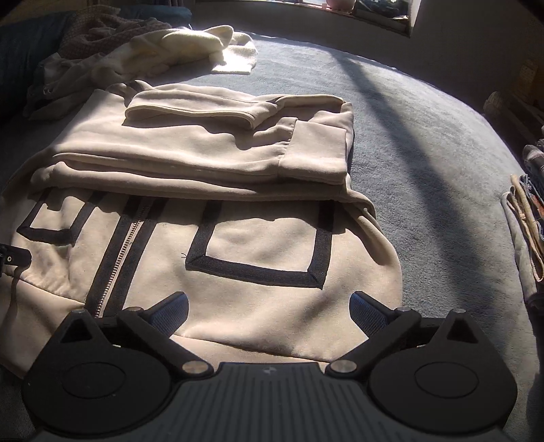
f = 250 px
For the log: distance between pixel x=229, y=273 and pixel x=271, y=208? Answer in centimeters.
8.0 cm
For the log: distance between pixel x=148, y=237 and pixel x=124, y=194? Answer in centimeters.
6.9 cm
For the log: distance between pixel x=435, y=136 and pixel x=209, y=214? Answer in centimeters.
45.4 cm
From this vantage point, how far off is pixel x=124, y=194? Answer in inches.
9.5 in
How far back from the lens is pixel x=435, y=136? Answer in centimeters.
40.2 cm
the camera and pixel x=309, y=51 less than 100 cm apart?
yes
